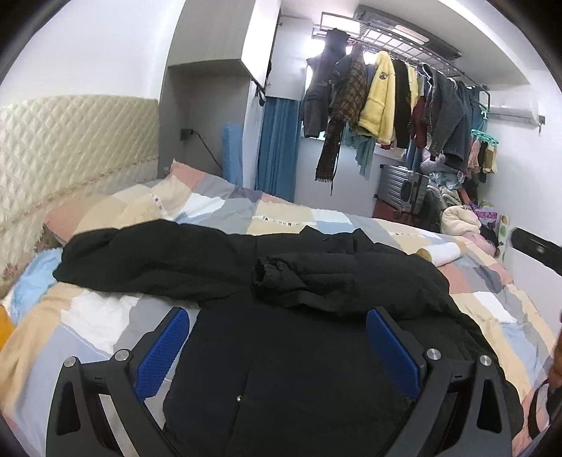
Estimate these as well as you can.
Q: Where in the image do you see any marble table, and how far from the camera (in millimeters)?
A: Not in the image
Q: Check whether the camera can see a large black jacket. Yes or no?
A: Yes
